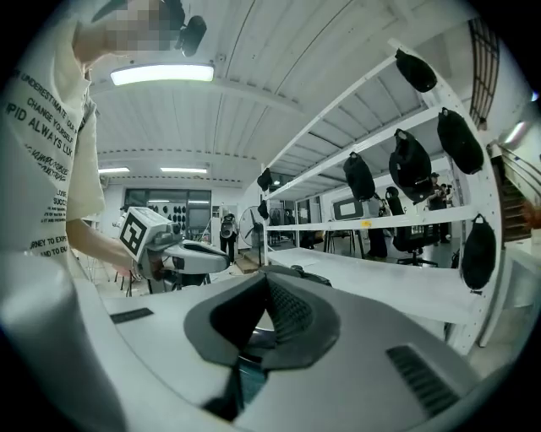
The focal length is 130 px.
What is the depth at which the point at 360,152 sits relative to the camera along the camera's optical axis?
1.934ft

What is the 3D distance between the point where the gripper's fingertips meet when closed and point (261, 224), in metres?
2.415

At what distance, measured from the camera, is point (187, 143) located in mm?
2389

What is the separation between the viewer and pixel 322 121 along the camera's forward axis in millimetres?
887

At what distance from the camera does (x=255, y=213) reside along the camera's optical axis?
263.3cm

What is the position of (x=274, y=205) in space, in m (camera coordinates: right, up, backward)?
(0.288, 0.318, -5.789)

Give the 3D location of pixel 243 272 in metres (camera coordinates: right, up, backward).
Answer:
(-0.542, -1.349, -2.703)

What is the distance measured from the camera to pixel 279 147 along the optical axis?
2.861 metres

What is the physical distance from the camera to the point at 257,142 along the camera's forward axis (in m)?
2.684

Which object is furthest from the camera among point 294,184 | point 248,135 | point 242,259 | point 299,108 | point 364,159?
point 242,259

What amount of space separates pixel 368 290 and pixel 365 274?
245 mm

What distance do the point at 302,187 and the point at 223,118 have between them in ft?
6.223

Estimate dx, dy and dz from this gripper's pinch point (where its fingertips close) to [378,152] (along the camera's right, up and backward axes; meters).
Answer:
(0.662, 0.411, -0.473)

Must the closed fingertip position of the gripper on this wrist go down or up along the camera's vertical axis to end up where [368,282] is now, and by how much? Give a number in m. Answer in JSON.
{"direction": "down", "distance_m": 0.402}

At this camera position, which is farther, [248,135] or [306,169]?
[248,135]

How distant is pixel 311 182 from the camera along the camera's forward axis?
1191 mm

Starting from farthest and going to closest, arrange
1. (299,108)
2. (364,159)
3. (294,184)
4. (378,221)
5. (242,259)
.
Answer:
(242,259) → (299,108) → (294,184) → (364,159) → (378,221)

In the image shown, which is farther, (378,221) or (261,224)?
(261,224)

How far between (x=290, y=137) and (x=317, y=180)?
6.203ft

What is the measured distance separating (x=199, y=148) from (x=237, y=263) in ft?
10.201

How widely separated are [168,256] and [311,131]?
4.302ft

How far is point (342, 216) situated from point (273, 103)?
1.757 metres

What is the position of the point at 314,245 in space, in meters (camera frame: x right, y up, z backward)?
(0.995, -0.714, -2.576)

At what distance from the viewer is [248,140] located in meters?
2.602

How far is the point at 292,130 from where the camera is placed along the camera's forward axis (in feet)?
7.510

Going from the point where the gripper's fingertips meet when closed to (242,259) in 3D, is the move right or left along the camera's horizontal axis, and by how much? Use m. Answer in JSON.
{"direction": "left", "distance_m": 0.765}

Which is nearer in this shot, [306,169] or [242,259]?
[306,169]
